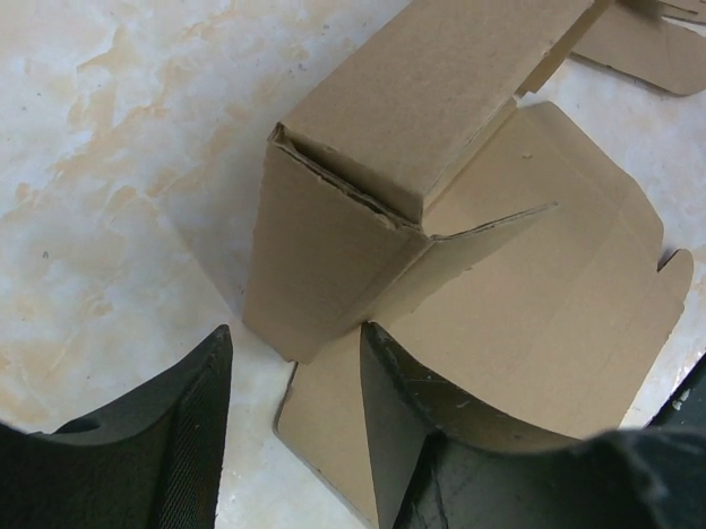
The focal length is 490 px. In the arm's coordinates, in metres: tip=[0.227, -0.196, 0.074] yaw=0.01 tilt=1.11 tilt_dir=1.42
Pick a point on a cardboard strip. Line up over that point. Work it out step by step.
Cardboard strip: at (635, 44)
Spot straight below the gripper: (255, 346)
Error right in the image ≈ 0.248 m
Error up in the image ≈ 0.199 m
Image right, in the arm's axes = (cos(yaw), sin(yaw)) = (cos(0.01), sin(0.01)) = (1.000, 0.010)
Image up, in the arm's axes = (-sin(yaw), cos(yaw)) = (-0.010, 1.000)
Move = error right × image right + error up × image up = 0.248 × (1.000, 0.010) + 0.199 × (-0.010, 1.000) = (0.246, 0.201) m
Goal = tip + move = (0.227, -0.196) + (0.246, 0.201) = (0.473, 0.005) m
Length of the move = √(0.246² + 0.201²) = 0.318 m
Lined up already (within 0.02 m)? 0.318 ≥ 0.02, so no
